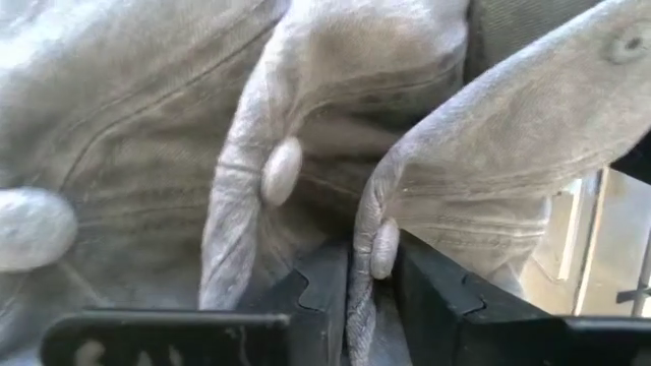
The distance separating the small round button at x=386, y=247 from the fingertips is 2.3 centimetres.
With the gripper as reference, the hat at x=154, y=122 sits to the left.
